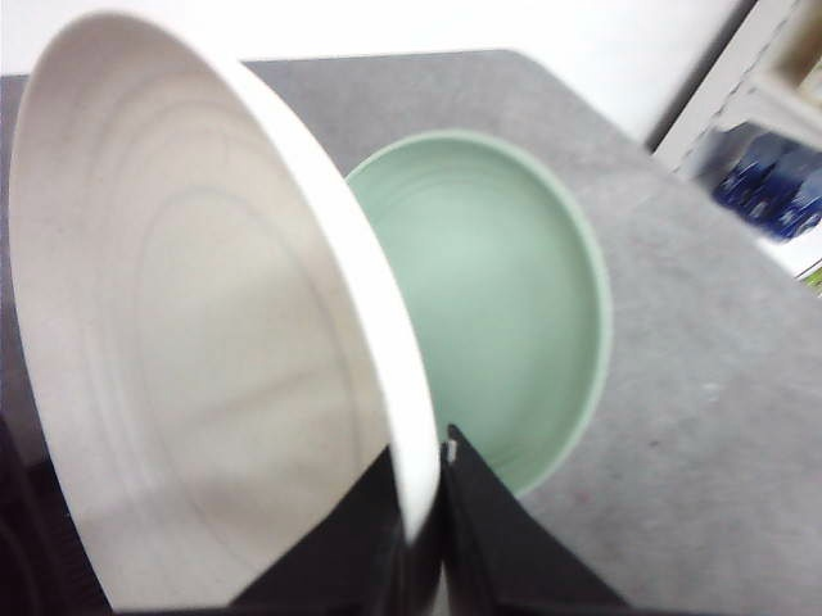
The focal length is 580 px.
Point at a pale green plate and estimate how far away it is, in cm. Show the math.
Location: (489, 244)
Endpoints: (443, 132), (561, 457)
Span in the image = √((561 - 443)² + (457 - 132)²) = 346 px
Actual span ≈ 17.5 cm
Distance from the camera = focal length · actual span / span in the image = 580 · 17.5 / 346 = 29.3 cm
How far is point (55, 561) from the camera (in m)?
0.27
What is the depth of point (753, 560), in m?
0.41
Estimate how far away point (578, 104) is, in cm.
83.5
